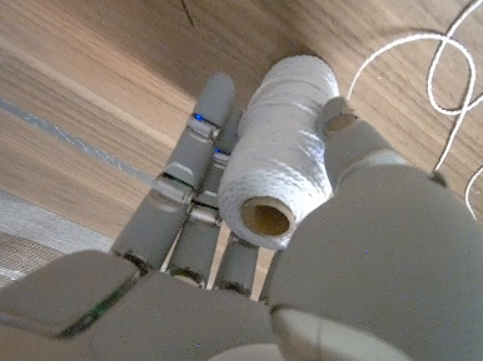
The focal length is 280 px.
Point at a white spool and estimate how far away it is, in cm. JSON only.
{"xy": [279, 149], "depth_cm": 10.5}
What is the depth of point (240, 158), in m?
0.109
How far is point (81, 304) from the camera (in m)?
0.060
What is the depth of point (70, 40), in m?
0.193
